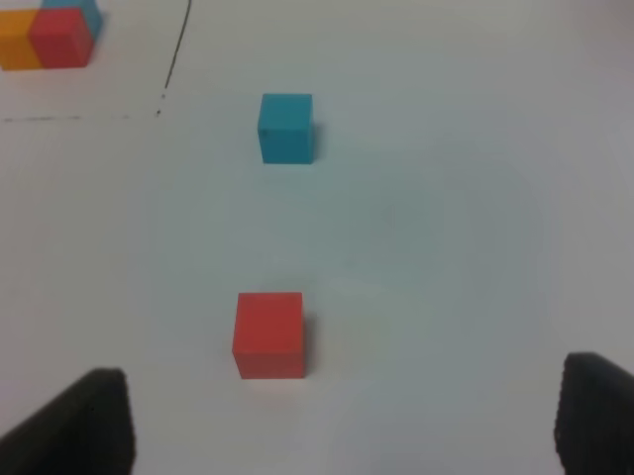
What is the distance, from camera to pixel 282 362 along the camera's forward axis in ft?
1.14

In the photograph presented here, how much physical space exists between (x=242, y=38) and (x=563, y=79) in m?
0.29

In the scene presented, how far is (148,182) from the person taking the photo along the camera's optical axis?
46.6 centimetres

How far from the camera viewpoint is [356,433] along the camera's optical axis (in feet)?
1.10

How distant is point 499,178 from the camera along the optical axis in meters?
0.45

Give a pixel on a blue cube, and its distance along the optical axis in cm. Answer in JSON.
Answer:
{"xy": [288, 128], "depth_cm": 45.2}

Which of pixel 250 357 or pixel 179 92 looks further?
pixel 179 92

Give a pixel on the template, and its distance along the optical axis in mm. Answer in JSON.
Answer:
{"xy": [50, 34], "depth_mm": 533}

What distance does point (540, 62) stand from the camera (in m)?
0.53

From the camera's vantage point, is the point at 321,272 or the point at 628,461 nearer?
the point at 628,461

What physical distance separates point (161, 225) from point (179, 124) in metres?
0.11

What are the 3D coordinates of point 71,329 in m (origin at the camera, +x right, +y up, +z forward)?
(-0.157, -0.057, 0.388)

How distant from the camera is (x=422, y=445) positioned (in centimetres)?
33.1

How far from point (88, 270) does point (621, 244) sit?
0.36 metres

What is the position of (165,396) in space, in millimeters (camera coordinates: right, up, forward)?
(-88, -92, 356)

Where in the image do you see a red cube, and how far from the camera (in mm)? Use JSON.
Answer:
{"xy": [269, 335], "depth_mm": 344}

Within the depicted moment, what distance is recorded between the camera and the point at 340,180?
1.501 ft

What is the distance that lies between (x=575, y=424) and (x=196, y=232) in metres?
0.35

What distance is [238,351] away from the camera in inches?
13.35
